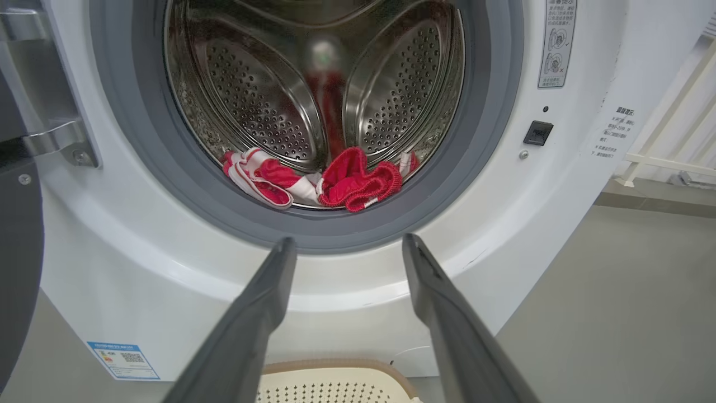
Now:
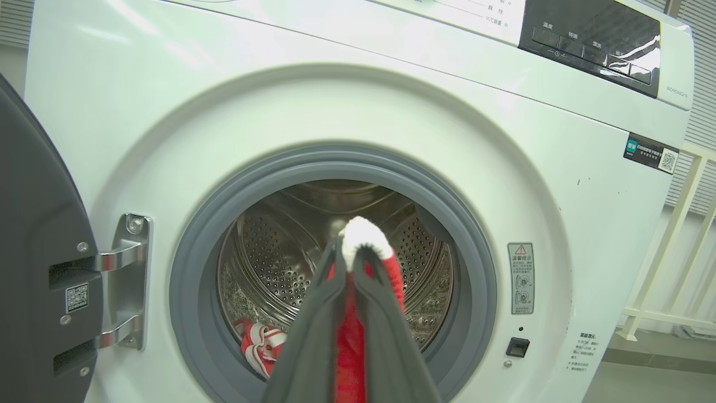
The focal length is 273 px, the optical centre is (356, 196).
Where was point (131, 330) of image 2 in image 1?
[73, 140]
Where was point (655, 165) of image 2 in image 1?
out of view
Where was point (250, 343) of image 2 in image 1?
[232, 164]
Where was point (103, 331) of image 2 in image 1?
[30, 131]
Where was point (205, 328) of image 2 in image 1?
[165, 136]
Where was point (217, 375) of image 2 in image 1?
[196, 188]
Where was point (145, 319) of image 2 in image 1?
[88, 128]
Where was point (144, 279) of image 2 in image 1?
[64, 71]
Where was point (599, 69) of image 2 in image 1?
out of view
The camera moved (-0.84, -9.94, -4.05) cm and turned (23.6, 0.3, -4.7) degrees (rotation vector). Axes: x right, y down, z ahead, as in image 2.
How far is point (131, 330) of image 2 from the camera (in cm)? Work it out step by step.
Same point in image 1: (73, 140)
Lens distortion: too large to triangulate
Depth by eye ≈ 23.8 cm
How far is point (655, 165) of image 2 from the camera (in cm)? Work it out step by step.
Same point in image 1: out of view, so can't triangulate
Depth by eye ≈ 23.5 cm
